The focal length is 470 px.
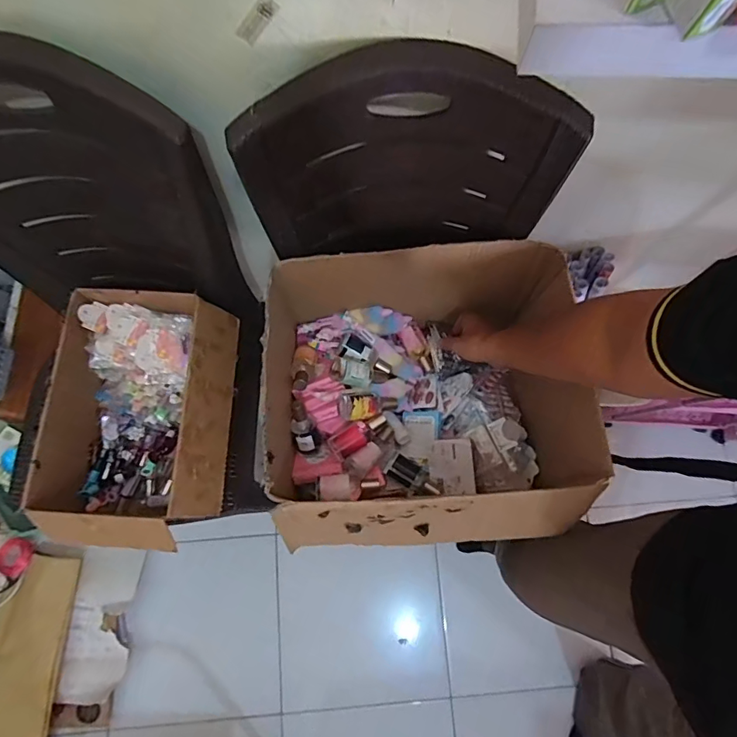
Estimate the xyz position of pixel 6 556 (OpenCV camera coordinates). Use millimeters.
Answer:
(-831, 431, 1079)

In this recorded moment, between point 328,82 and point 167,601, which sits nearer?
point 328,82

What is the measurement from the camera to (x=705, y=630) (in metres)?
0.468

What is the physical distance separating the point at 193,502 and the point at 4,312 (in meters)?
0.704

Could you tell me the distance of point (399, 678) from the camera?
122.7cm

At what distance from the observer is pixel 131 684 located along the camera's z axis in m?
1.078

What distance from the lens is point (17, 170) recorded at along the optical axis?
23.06 inches

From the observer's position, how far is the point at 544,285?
27.34 inches

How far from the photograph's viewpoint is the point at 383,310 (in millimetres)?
777

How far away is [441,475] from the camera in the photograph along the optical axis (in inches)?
29.57

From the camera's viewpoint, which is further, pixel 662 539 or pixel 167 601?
pixel 167 601

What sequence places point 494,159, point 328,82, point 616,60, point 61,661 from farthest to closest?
point 61,661 → point 494,159 → point 328,82 → point 616,60

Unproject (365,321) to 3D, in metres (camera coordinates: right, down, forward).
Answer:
(-0.005, -0.078, 0.779)

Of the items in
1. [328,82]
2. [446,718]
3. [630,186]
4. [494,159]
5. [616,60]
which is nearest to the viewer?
[616,60]

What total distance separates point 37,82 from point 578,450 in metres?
0.774

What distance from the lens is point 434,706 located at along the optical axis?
46.24 inches

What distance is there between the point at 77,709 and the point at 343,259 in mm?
1192

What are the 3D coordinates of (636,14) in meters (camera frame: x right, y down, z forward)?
(0.167, -0.221, 0.294)

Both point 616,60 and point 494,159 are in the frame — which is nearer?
point 616,60

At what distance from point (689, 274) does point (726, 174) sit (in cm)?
33.6

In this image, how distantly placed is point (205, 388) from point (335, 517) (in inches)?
11.70

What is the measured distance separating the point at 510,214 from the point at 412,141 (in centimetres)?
17.5

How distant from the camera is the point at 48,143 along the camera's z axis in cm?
55.2
